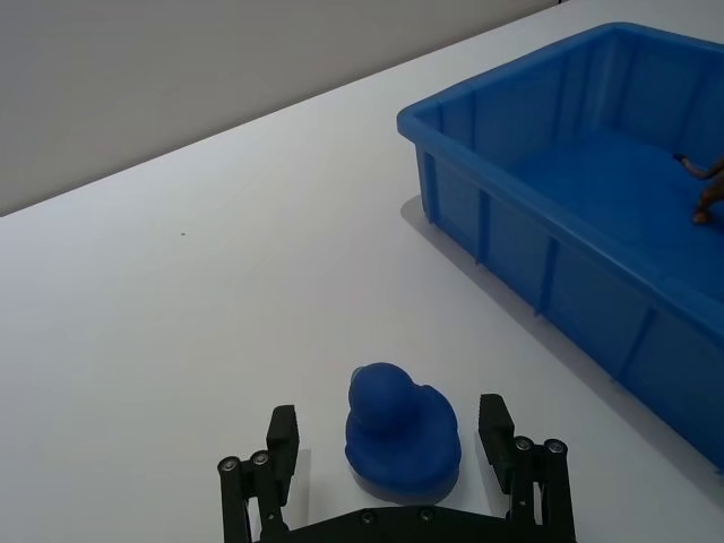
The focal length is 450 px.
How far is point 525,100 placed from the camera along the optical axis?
0.274 metres

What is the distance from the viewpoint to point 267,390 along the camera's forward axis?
213 mm

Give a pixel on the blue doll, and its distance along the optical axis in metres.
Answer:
(399, 429), 0.155 metres

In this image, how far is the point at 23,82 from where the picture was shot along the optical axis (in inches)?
13.22

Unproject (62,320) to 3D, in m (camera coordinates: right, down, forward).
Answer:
(-0.181, 0.034, 0.266)

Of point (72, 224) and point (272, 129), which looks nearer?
point (72, 224)

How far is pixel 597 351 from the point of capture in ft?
0.634

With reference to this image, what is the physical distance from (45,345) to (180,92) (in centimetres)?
24.3

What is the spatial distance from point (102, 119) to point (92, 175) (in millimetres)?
52

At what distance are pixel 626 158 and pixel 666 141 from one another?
0.080 feet

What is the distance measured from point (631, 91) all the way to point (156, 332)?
332 millimetres

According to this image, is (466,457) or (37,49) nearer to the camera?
(466,457)

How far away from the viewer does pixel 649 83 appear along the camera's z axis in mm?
277

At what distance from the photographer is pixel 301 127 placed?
0.398 m

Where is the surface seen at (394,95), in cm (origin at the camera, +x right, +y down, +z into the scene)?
(2.8, -15.9, 41.8)

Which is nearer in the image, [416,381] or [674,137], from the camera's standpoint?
[416,381]

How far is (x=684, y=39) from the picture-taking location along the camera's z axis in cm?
25.5

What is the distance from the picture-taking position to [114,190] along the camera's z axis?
36.5 cm
